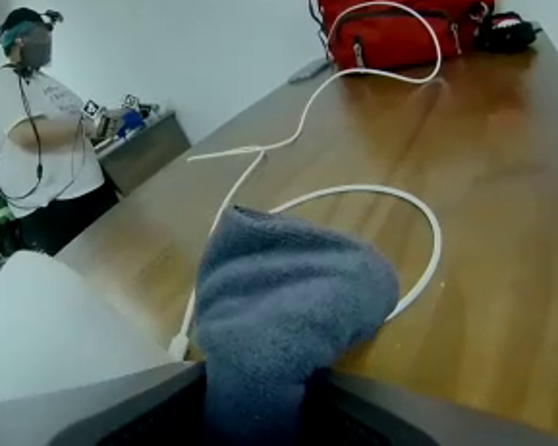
point (x=114, y=27) further from lens than point (x=506, y=105)
Answer in JSON.
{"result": true}

What's the depth to point (x=83, y=78) (inches)? Answer in JSON.
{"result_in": 68.0}

Which is the more faraway one, point (x=412, y=97) or point (x=404, y=213)? Answer in JSON.
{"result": "point (x=412, y=97)"}

